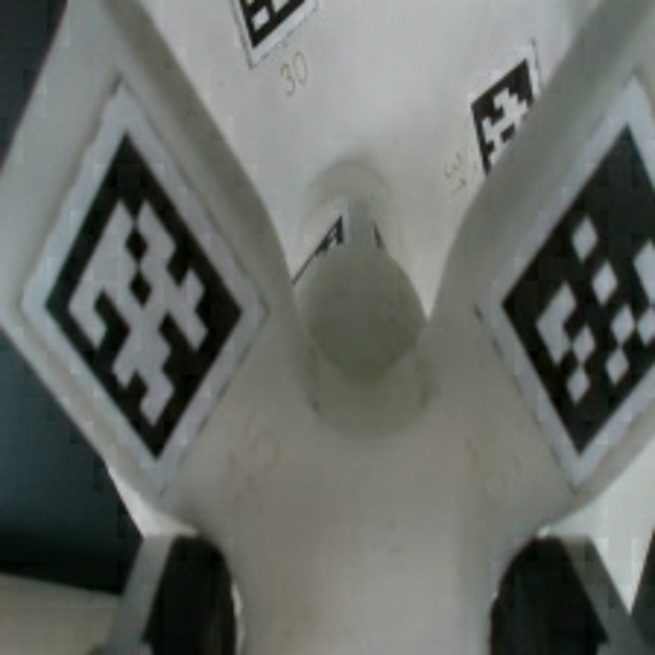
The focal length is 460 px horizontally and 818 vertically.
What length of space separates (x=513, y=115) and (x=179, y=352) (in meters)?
0.148

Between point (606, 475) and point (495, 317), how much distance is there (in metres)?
0.022

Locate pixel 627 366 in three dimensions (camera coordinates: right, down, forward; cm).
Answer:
(3.9, 0.3, 6.2)

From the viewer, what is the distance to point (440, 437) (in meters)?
0.065

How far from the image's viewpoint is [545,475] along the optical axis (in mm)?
66

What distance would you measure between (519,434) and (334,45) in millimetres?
123

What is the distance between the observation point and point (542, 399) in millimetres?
63

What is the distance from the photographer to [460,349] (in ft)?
0.204

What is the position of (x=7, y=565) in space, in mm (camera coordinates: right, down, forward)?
(-148, 62, 210)

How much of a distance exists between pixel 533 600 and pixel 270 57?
0.136 metres

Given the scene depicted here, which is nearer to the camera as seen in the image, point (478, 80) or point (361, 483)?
point (361, 483)

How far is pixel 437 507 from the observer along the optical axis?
68mm

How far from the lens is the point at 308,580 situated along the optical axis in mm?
70

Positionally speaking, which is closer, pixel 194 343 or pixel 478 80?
pixel 194 343

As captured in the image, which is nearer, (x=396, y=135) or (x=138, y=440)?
(x=138, y=440)

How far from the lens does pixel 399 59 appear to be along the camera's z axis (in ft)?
0.552

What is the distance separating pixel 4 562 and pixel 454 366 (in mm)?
229

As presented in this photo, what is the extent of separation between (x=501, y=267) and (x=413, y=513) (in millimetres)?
24

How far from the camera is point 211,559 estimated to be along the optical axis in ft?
0.232

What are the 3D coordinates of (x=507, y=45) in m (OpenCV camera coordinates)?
(0.063, -0.056, 0.166)

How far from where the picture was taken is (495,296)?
0.196 feet
